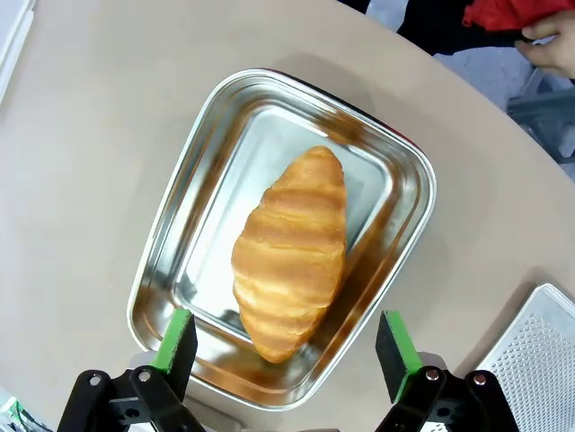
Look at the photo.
The real-world width of the croissant is close to 66 millimetres.
The z-distance from the camera to the steel tray is 195 millimetres.
The vector from the croissant seen at (x=291, y=250) to the steel tray seen at (x=171, y=242) has a length of 77 millimetres.
Along the camera's viewing axis, the croissant is 177 millimetres out.
